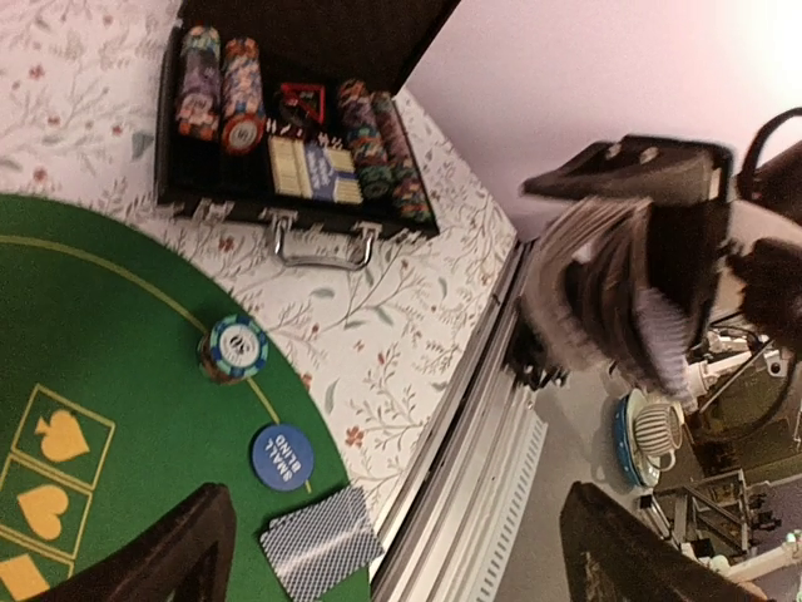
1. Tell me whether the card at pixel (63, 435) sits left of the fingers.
yes
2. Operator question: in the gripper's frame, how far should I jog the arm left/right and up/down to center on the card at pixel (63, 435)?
left: 7.6 inches, then down: 2.6 inches
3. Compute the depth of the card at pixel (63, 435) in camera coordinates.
about 7.3 inches
